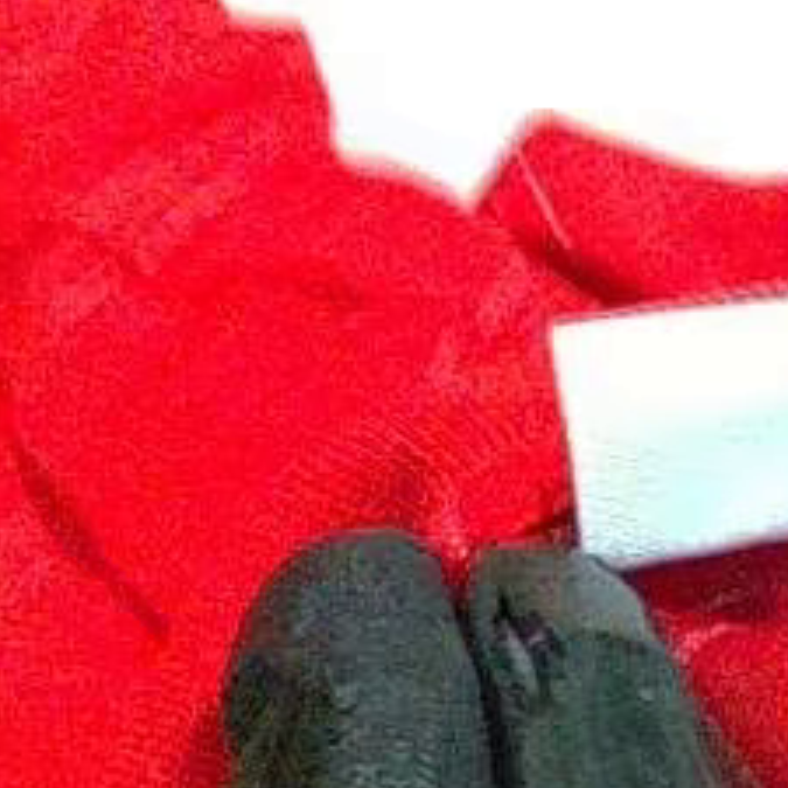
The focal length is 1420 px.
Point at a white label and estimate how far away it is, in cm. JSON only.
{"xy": [758, 415], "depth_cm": 9.7}
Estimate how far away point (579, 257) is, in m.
0.214
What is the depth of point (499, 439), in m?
0.108
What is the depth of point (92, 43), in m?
0.299
